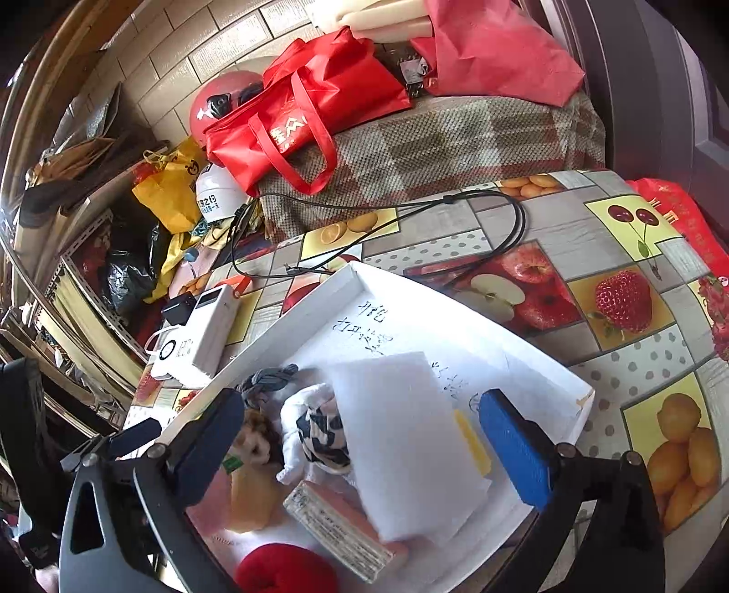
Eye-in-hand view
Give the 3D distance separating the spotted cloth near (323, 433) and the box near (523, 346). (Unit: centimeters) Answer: 13.0 centimeters.
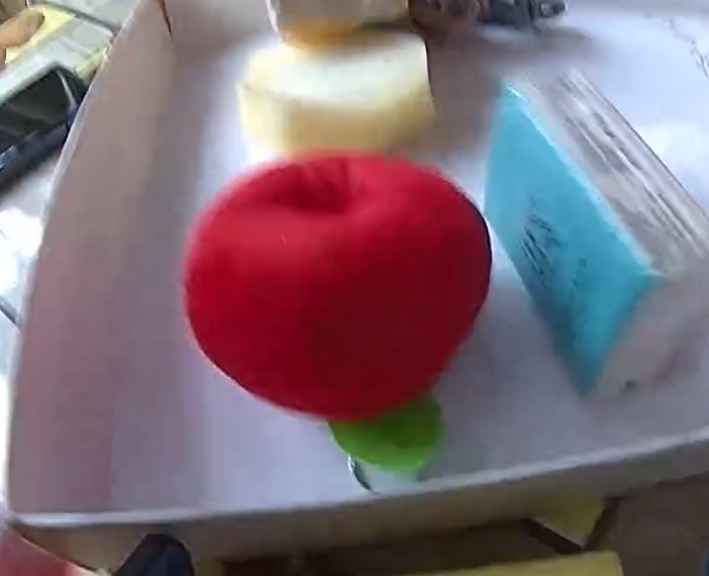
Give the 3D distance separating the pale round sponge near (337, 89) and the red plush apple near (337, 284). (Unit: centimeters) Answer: 10.3 centimeters.
